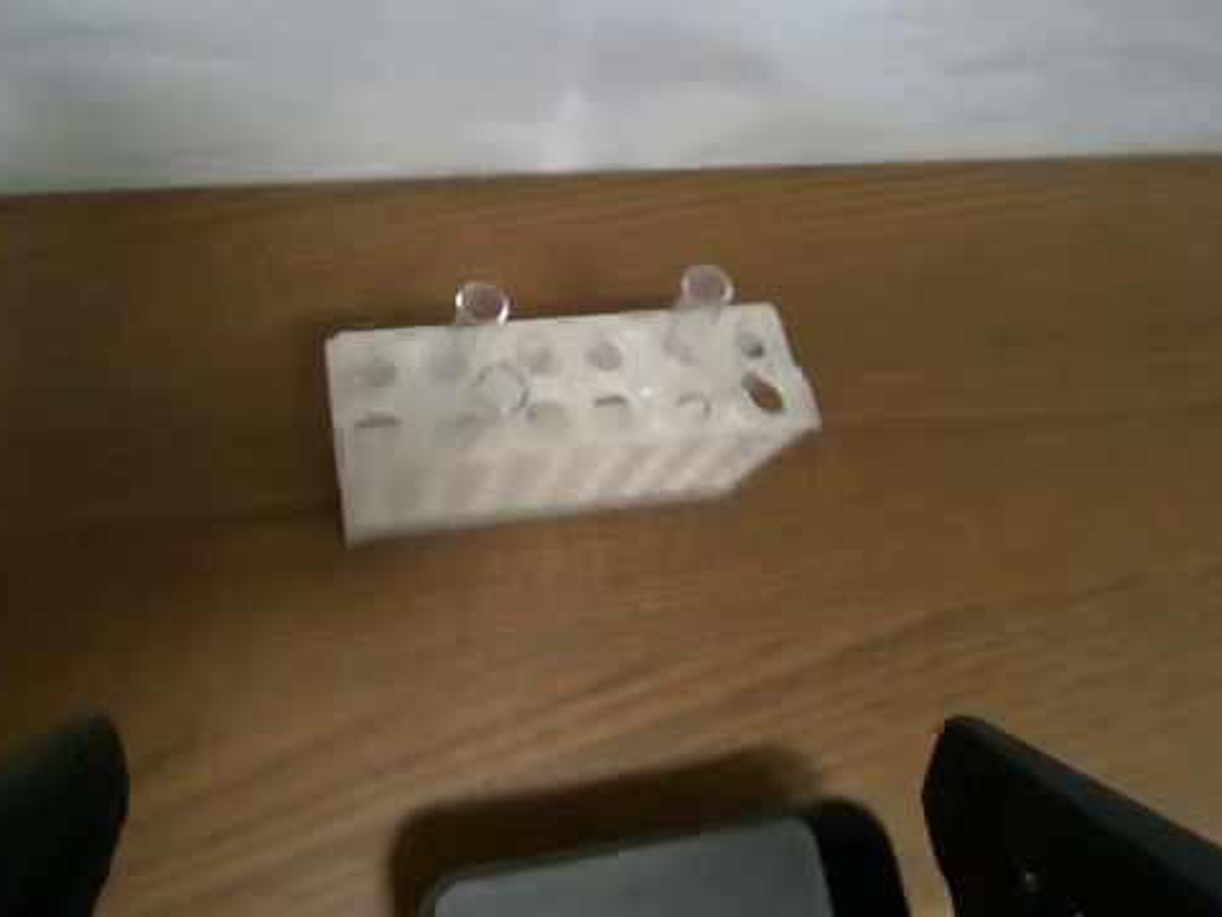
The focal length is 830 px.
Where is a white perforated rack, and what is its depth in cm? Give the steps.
Pixel: (625, 429)
Opposite edges: (337, 438), (805, 384)
Size in pixels = sqrt((805 - 337)**2 + (438 - 384)**2) = 471 px
Actual size ~ 17.8 cm
Depth = focal length * actual size / size in pixels = 830 * 17.8 / 471 = 31.4 cm
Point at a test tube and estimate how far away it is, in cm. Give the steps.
Pixel: (703, 289)
Opposite edges: (675, 355), (716, 267)
Size in pixels = sqrt((716 - 675)**2 + (355 - 267)**2) = 97 px
Actual size ~ 3.6 cm
Depth = focal length * actual size / size in pixels = 830 * 3.6 / 97 = 30.8 cm
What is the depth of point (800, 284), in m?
0.452
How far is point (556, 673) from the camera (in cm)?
35.6
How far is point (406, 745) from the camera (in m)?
0.335
